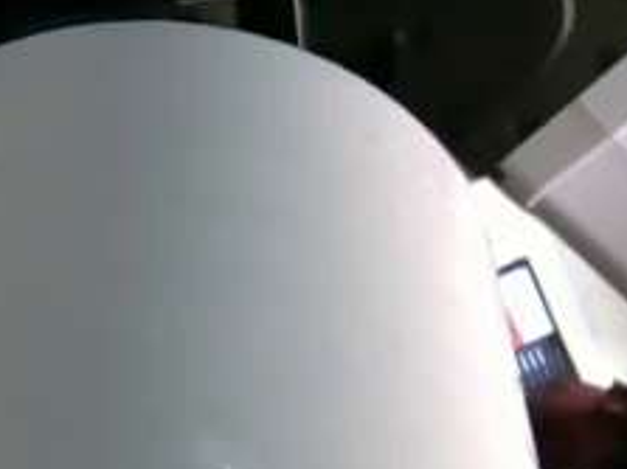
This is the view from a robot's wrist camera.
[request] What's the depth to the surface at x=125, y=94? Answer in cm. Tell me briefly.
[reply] 7.3 centimeters, roughly.
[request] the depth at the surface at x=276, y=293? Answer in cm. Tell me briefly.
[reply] About 6.7 centimeters.
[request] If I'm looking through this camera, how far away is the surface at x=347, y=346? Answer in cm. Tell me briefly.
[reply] 6.9 centimeters from the camera.
